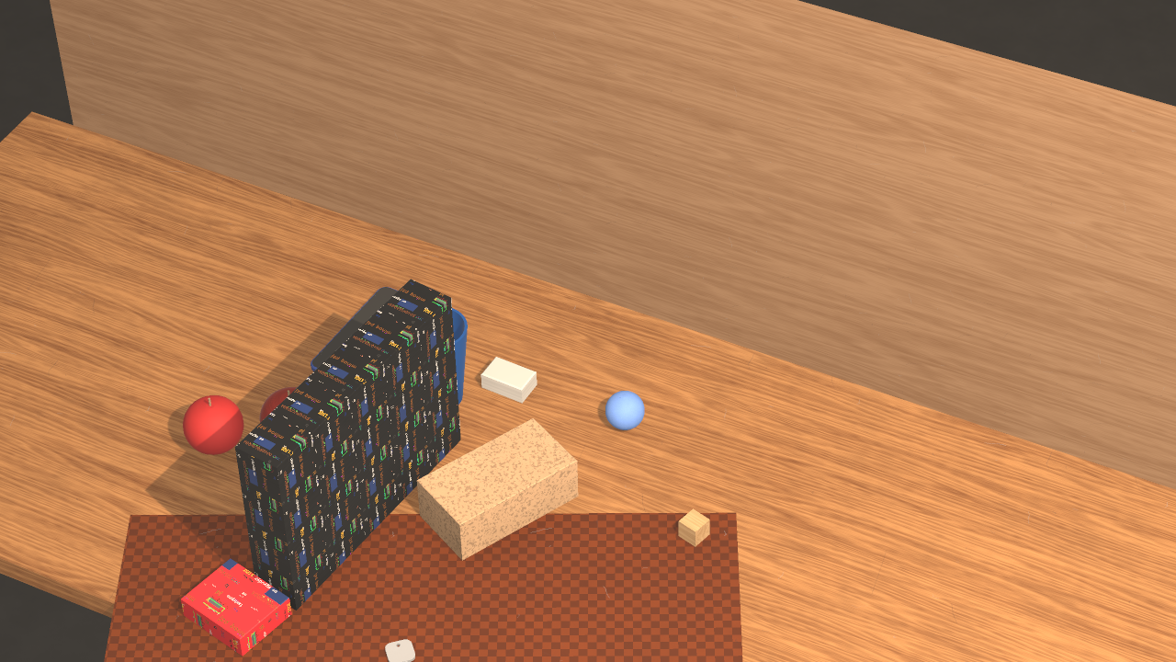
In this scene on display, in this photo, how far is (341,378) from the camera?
2.633 meters

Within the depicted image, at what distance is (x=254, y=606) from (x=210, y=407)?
260 mm

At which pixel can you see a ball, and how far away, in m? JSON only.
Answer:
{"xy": [625, 410], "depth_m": 2.842}

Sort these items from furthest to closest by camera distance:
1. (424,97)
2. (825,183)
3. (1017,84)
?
(424,97), (825,183), (1017,84)

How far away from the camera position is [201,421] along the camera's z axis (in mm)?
2814

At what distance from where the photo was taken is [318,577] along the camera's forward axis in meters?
2.705

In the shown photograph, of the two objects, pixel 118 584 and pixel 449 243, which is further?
pixel 449 243

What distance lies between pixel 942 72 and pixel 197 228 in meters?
0.937

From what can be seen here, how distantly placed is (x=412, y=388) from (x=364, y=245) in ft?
1.360

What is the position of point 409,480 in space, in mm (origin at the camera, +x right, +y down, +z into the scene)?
(-189, 158, 2795)

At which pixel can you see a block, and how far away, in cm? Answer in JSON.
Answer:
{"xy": [694, 528], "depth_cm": 273.6}

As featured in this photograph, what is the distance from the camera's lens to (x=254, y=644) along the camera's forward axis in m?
2.657

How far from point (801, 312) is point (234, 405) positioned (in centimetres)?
65.3

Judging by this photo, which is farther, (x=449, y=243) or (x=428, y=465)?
(x=449, y=243)

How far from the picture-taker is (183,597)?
2.672 metres

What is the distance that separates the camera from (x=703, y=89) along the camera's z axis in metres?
2.860

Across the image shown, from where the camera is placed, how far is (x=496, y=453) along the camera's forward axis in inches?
109.09

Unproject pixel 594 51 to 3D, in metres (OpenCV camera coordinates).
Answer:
(0.008, -0.305, 2.898)

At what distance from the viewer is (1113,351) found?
2.829 metres
